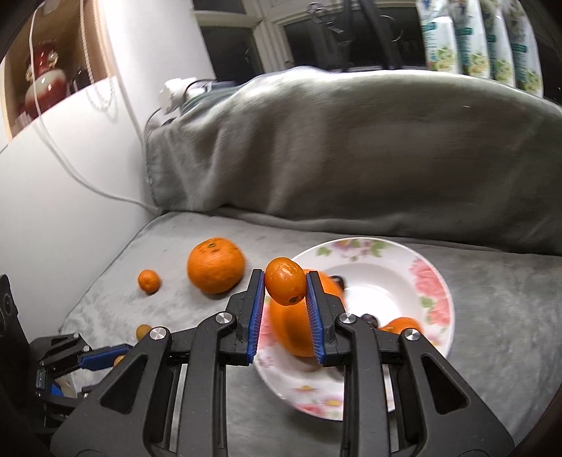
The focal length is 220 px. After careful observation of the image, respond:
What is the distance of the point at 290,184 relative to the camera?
28.3cm

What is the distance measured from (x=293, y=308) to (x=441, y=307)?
12.8 cm

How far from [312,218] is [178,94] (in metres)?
0.312

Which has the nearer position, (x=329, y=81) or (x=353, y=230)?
(x=329, y=81)

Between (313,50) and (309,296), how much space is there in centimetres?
111.9

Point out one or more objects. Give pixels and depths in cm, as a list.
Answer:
- white floral-patterned plate [432, 281]: 15.8 cm
- small glossy orange oval fruit [285, 285]: 11.0 cm

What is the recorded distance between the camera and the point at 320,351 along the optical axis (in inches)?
2.64

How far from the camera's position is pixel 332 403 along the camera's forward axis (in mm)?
111

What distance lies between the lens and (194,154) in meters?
0.326

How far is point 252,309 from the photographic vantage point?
0.275 ft

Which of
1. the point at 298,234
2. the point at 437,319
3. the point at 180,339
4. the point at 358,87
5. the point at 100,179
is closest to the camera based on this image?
the point at 180,339

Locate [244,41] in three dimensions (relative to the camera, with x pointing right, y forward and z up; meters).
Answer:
(-0.171, 0.714, 0.813)

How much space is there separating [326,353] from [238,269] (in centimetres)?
19.7

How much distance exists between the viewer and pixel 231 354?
6.4cm

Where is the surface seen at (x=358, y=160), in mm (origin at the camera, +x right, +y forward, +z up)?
(81, 214, 65)

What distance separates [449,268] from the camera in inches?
7.30

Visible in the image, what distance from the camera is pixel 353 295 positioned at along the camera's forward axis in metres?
0.201
